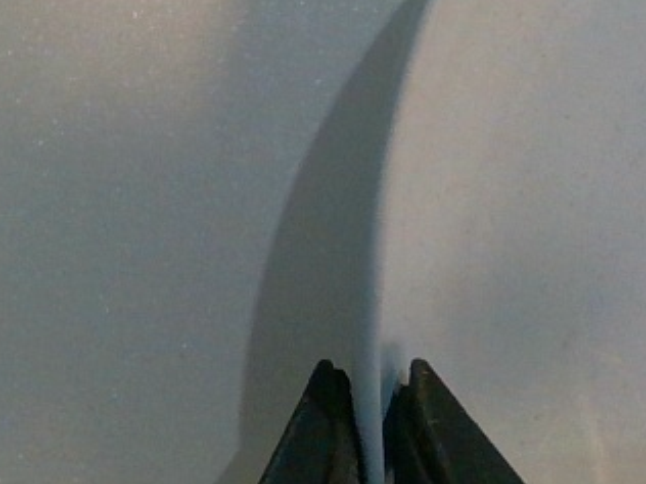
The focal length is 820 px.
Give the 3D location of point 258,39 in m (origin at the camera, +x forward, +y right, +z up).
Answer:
(0.101, -0.008, 0.025)

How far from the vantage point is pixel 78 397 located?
0.102 m

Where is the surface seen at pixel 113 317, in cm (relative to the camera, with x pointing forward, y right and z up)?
(10.2, -2.6, -0.9)

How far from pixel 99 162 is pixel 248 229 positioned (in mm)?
20

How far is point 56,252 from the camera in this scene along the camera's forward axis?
100 millimetres

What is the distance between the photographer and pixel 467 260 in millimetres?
106

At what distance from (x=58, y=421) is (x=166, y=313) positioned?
19 mm

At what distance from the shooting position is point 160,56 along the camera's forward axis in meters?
0.099

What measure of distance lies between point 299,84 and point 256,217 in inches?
0.69

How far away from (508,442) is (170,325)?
47mm

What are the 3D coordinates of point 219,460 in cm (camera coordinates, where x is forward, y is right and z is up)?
(10.7, -1.4, -2.8)

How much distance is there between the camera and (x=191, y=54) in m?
0.100

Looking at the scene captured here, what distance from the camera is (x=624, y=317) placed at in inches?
4.50

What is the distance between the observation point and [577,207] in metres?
0.110

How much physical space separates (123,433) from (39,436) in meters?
0.010

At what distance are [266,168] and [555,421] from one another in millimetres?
52

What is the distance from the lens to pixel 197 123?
10.1 centimetres

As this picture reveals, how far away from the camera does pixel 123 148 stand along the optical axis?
0.326 feet
